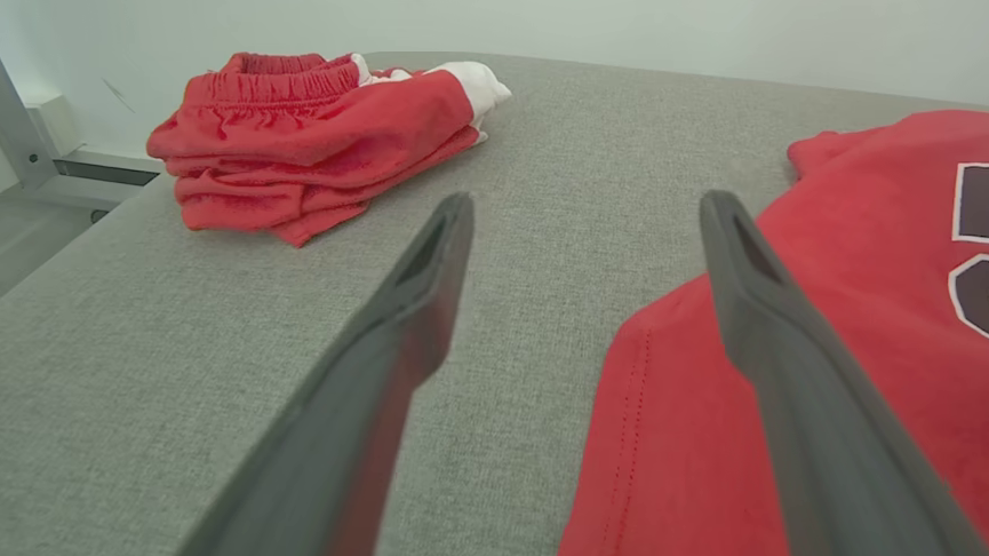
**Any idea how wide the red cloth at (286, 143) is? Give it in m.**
About 0.124 m, judging by the image.

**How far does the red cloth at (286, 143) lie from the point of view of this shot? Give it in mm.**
The camera is 254 mm from the red cloth at (286, 143).

